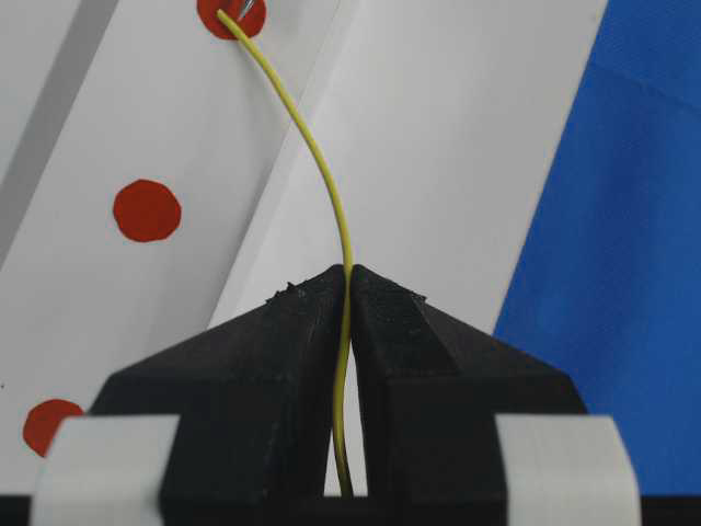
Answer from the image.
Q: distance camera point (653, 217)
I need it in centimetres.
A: 24.2
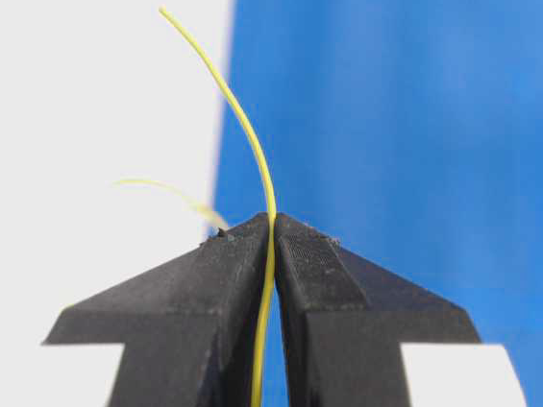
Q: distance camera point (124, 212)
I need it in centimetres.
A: 27.0
